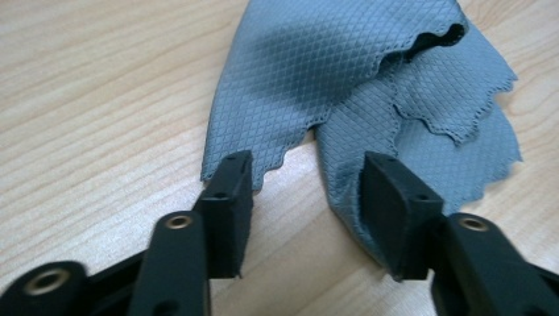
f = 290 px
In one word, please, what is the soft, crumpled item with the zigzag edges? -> Cloth
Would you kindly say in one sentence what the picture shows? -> The picture shows a crumpled grey-blue cloth on a light wood-grain surface, with two black gripper fingers in the foreground.
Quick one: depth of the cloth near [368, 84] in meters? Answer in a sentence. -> It's roughly 0.108 m from the lens.
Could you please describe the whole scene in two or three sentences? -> A grey-blue cloth with a diamond-patterned texture and zigzag edges lies folded and crumpled on a light wood-grain surface. The black fingers of a gripper reach in from the bottom of the picture, with the right one touching or very near the cloth.
